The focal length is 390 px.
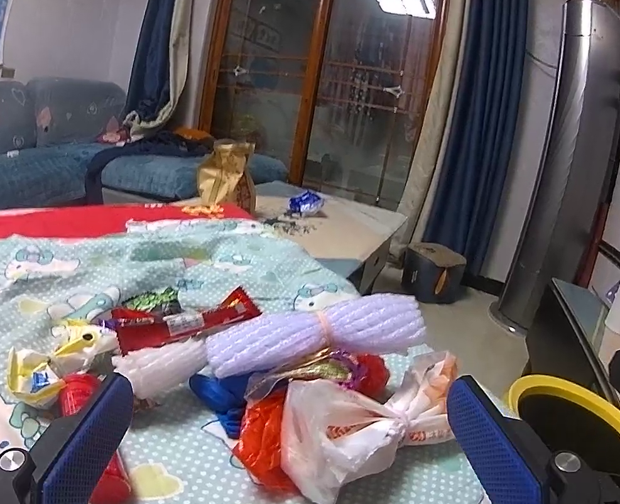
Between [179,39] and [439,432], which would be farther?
[179,39]

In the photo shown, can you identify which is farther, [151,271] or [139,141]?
[139,141]

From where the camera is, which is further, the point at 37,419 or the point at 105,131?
the point at 105,131

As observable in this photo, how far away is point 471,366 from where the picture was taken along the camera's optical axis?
1.408m

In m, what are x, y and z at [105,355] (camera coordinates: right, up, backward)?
(-0.154, -0.077, -0.254)

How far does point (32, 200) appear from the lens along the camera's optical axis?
1.587 meters

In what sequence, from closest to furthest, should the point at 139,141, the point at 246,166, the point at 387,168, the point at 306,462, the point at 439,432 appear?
the point at 306,462 < the point at 439,432 < the point at 246,166 < the point at 139,141 < the point at 387,168

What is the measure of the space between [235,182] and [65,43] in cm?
263.3

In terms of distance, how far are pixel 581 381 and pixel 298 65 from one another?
2.485 meters

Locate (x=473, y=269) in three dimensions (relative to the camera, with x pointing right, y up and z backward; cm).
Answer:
(96.9, -9.3, -213.7)

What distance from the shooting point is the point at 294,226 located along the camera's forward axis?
127.7cm

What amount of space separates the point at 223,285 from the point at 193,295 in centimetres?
3.8

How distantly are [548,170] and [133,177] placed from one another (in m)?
2.097

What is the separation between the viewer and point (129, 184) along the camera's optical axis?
183.6 centimetres

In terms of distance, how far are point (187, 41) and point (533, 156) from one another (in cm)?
247.0

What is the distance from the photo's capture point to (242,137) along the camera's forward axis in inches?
110.89

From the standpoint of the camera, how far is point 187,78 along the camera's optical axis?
260.4cm

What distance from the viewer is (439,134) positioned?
1988mm

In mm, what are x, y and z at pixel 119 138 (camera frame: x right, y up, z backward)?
(-1385, 849, -2497)

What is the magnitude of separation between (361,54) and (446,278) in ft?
5.213

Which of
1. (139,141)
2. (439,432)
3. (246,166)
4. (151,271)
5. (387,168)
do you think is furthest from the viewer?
(387,168)

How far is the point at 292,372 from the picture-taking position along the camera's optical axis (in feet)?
0.735

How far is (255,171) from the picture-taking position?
214.0 cm
